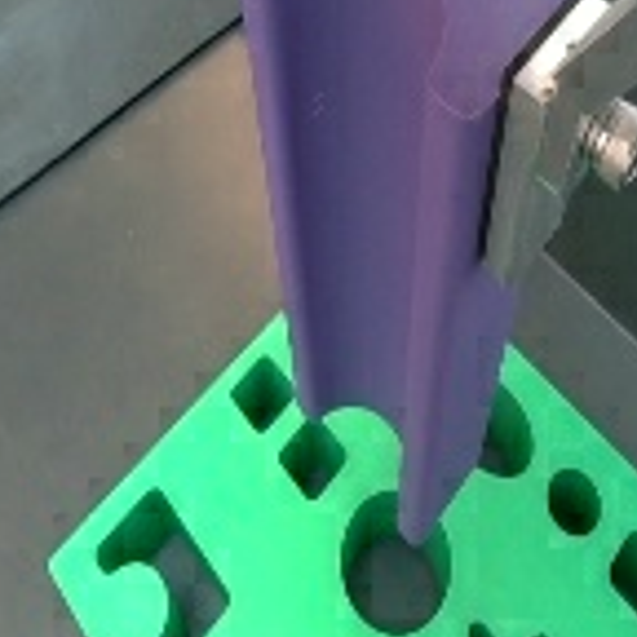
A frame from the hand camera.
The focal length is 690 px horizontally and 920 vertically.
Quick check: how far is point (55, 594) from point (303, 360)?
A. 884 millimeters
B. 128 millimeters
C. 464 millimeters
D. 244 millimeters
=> D.
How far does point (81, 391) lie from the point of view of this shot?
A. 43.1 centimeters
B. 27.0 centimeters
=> A.
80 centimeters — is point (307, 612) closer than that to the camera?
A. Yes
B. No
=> A.
